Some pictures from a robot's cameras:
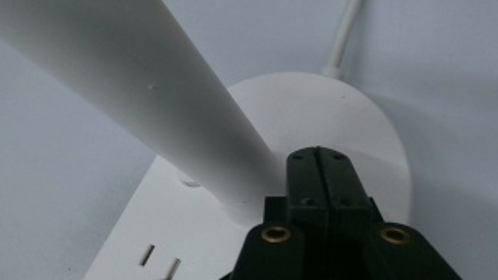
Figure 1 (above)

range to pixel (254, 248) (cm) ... 6.3
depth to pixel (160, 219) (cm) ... 13.3
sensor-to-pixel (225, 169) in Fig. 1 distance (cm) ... 9.1
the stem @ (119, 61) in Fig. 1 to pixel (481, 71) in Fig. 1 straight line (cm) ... 14.6
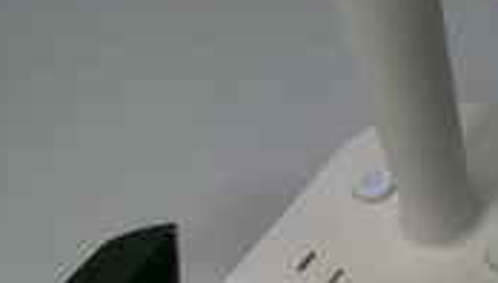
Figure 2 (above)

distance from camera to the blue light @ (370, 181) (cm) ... 21.2
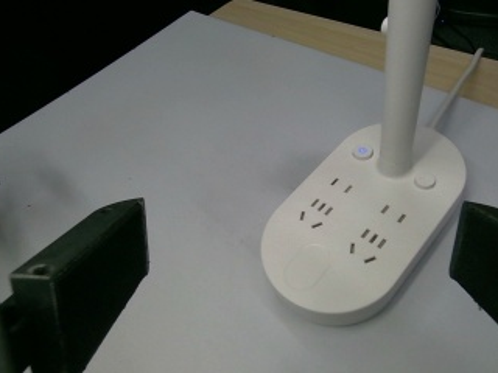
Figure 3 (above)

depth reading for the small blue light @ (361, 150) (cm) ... 26.8
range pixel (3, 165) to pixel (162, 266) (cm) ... 31.0
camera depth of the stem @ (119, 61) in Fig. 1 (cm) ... 5.8
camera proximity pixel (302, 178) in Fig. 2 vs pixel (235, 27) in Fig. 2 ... pixel (302, 178) in Fig. 2
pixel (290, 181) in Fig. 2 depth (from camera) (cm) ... 26.7
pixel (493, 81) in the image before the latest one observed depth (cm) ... 26.1
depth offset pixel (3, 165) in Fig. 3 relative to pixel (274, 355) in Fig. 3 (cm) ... 22.9
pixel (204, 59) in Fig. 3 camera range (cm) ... 48.0
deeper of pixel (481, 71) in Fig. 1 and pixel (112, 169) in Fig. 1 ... pixel (112, 169) in Fig. 1
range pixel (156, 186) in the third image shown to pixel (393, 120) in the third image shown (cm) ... 23.9
